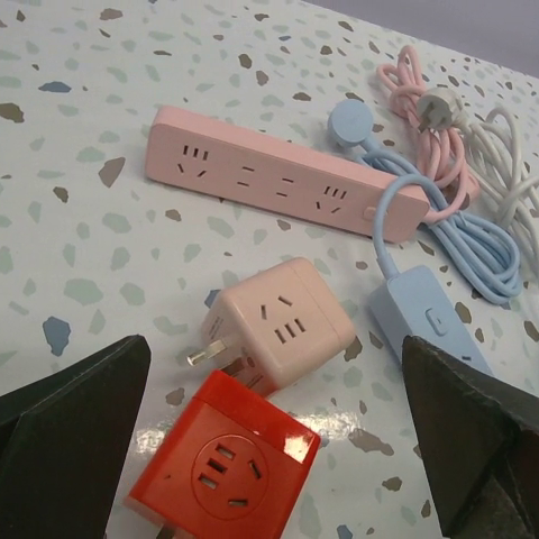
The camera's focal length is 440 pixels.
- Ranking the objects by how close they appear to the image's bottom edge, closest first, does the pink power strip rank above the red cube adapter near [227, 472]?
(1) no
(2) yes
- 1
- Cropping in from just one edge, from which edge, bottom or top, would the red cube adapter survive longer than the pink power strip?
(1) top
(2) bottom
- 1
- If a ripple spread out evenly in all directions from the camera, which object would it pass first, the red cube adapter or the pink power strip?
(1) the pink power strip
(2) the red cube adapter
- 2
